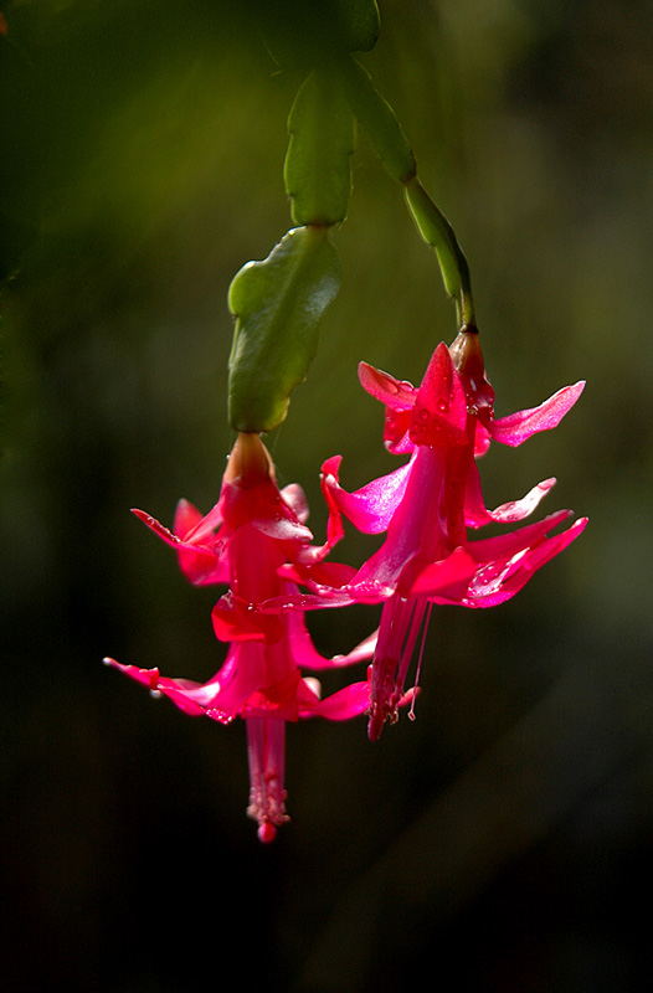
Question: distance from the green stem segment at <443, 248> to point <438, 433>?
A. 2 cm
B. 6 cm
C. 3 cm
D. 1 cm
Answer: C. 3 cm

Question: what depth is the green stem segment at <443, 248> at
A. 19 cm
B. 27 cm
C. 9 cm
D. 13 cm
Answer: A. 19 cm

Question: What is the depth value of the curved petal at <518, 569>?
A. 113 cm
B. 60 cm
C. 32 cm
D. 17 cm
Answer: D. 17 cm

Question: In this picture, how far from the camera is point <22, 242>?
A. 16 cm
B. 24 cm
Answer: A. 16 cm

